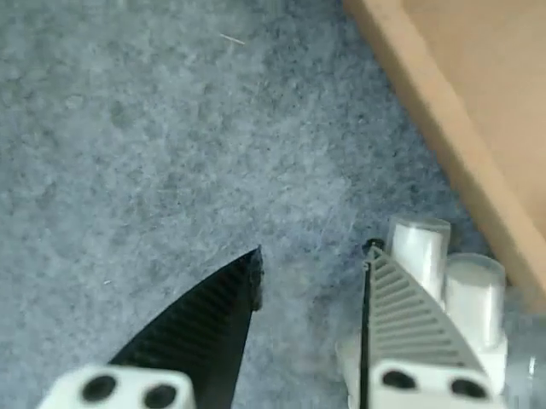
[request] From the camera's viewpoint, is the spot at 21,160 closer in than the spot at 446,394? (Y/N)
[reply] N
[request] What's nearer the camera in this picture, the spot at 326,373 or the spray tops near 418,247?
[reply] spray tops near 418,247
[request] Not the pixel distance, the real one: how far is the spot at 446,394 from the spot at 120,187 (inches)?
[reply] 4.4
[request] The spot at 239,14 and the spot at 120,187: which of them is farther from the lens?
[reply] spot at 120,187
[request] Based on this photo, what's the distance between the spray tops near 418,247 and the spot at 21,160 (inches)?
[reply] 5.3
